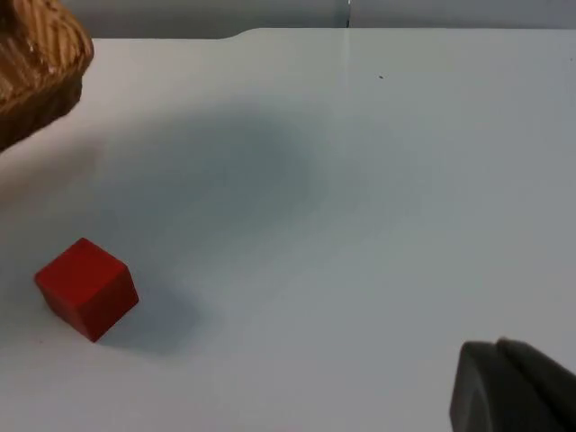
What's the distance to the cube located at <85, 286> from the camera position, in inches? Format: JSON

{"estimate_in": 15.9}

